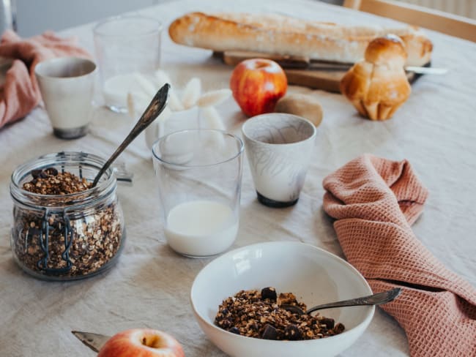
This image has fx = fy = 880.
[INFO] real length of the marble patterned cup at (x=278, y=156): 9.7 cm
[INFO] the pastry roll camera distance: 109.5 cm
[INFO] grip width for the glass jar: 11.5 cm
[INFO] max dimension of the glass of milk at (x=199, y=189): 12.2 cm
[INFO] estimated 3D distance, the pastry roll at (x=378, y=79) to the marble patterned cup at (x=278, y=156): 26.2 cm
